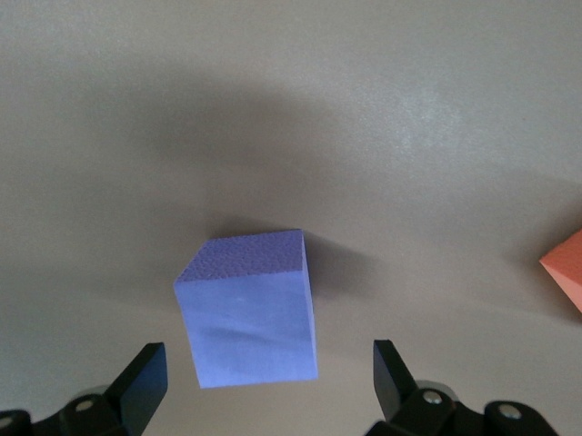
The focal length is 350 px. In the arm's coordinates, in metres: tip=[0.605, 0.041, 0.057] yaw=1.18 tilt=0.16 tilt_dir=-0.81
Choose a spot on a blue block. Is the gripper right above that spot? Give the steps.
Blue block: at (243, 291)
Going straight down, the gripper lands at: (270, 342)
Offset right in the picture ≈ -0.011 m
Offset up in the picture ≈ 0.028 m
Picture right, in the arm's axes = (cos(yaw), sin(yaw)) = (cos(1.18), sin(1.18)) = (0.381, 0.925)
Picture up, in the arm's axes = (-sin(yaw), cos(yaw)) = (-0.925, 0.381)
Move = offset right × picture right + offset up × picture up = -0.011 × (0.381, 0.925) + 0.028 × (-0.925, 0.381) = (-0.030, 0.000) m
Target = tip + move = (0.605, 0.041) + (-0.030, 0.000) = (0.575, 0.041) m
Length of the move = √((-0.030)² + 0.000²) = 0.030 m
Lined up (within 0.02 m)? 0.030 ≥ 0.02, so no
